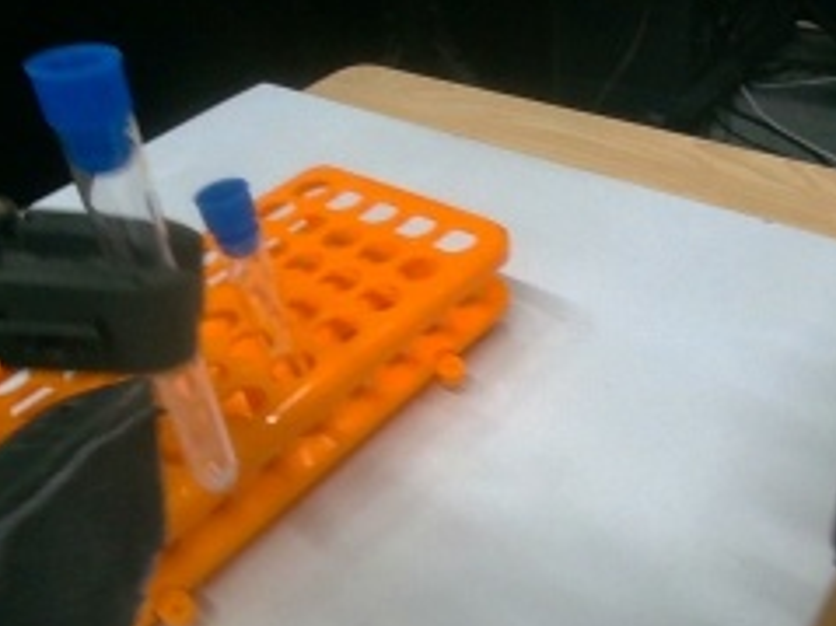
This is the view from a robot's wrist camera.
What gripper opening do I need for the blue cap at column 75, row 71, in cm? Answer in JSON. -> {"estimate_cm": 1.5}
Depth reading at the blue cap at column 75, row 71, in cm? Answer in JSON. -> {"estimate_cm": 13.4}
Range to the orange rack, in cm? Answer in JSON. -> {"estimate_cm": 32.0}
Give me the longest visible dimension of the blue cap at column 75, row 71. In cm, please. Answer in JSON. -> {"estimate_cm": 2.3}
